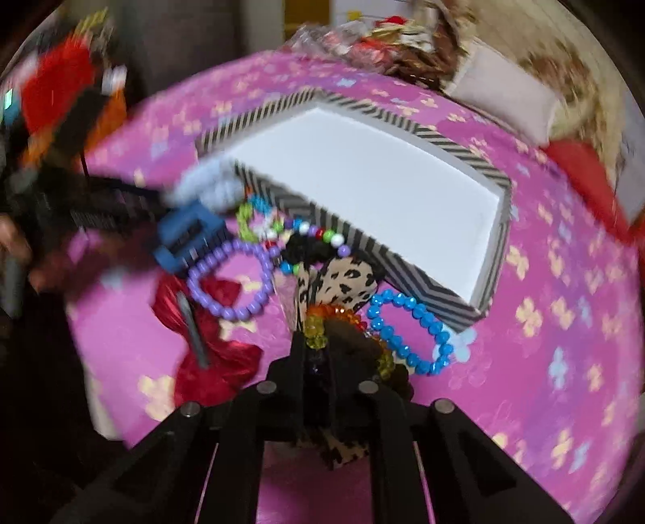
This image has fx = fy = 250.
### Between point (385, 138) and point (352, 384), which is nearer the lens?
Point (352, 384)

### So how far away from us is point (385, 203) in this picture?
0.230 m

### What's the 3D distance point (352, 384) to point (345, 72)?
0.774 m

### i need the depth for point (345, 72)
0.528 m

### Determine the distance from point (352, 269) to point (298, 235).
0.053 m

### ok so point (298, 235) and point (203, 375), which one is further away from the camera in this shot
Point (298, 235)

